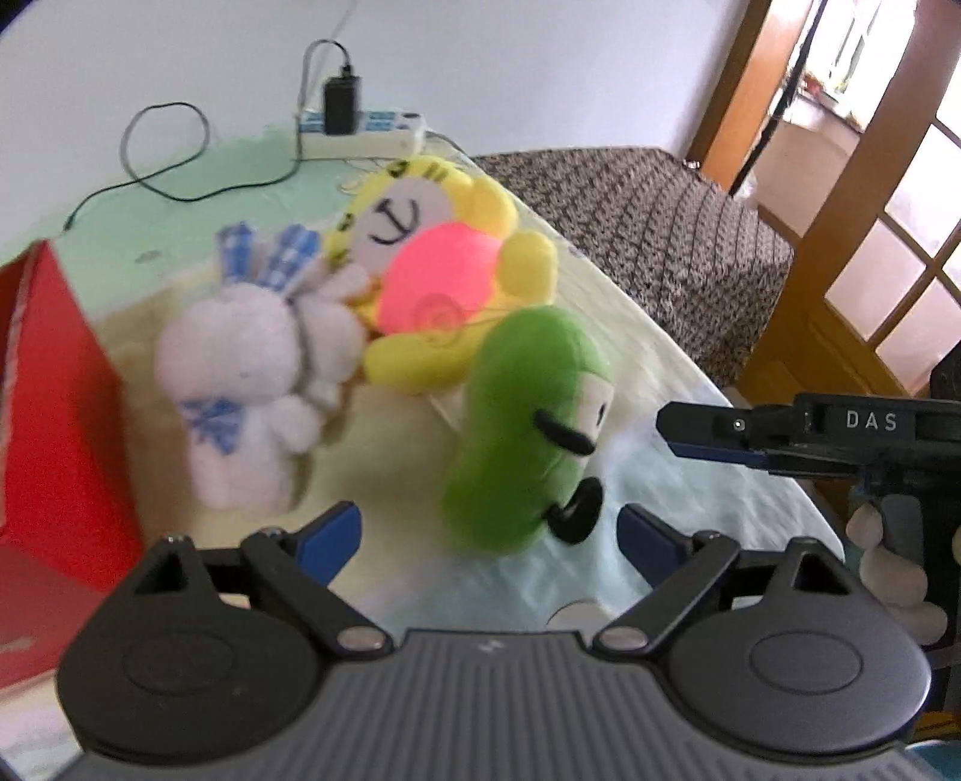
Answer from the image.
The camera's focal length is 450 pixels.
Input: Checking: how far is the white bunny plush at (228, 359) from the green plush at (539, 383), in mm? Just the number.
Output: 139
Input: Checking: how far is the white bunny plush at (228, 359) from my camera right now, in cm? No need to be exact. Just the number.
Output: 17
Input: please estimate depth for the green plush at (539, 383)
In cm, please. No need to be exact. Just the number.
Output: 19
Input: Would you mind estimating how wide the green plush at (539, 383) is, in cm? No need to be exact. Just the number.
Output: 6
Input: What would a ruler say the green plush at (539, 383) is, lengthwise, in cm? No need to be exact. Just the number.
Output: 12
